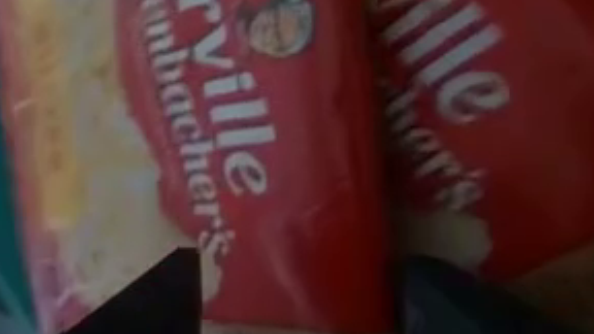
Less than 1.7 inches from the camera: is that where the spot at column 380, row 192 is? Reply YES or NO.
NO

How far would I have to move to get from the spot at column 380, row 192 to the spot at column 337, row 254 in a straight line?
0.5 inches

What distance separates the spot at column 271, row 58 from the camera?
4.0 inches

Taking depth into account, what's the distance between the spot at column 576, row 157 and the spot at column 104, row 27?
3.2 inches

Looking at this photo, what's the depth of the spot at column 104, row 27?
4.7 inches

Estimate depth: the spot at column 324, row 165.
4.0 inches

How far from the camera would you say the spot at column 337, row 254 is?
4.0 inches

